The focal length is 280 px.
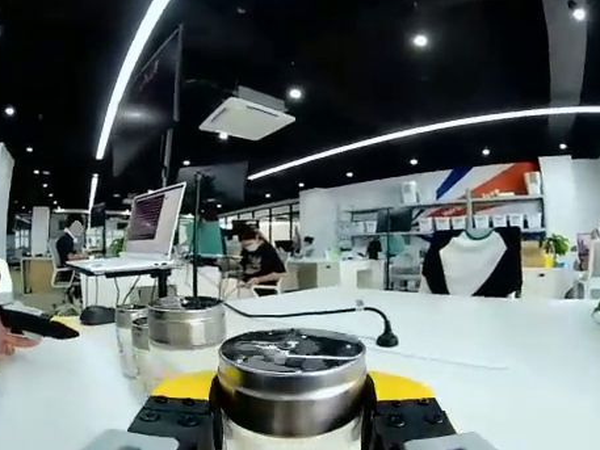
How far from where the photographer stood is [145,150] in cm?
79.3

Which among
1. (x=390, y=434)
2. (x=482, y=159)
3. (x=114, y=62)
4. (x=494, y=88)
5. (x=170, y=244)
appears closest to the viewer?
(x=390, y=434)

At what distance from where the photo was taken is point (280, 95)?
342.7 cm

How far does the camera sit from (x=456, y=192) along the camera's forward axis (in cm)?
461.9

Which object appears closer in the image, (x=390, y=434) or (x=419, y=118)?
(x=390, y=434)

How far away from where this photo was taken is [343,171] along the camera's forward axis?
5.822 meters

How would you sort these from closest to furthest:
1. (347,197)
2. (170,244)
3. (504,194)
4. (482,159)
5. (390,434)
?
(390,434), (170,244), (504,194), (482,159), (347,197)

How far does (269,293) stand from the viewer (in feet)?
8.222

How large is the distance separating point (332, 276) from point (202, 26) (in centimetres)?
321.7

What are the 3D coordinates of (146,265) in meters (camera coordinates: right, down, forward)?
(-0.406, 0.101, 0.649)

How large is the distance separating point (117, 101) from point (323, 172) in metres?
4.307

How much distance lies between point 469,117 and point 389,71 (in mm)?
1203

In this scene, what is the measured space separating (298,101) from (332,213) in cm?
275.9

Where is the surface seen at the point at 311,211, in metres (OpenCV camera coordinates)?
(0.252, -0.283, 5.944)

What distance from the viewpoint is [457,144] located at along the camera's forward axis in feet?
14.444

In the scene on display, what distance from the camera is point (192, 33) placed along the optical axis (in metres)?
2.132

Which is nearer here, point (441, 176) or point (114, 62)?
point (114, 62)

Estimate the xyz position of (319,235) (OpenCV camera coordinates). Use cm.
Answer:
(41.2, 21.8, 582.6)

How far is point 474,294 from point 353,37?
261.0cm

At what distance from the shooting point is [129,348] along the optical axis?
0.248 metres

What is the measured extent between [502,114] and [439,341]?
3.624 m

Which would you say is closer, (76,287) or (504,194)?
(76,287)

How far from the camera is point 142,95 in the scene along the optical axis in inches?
30.09
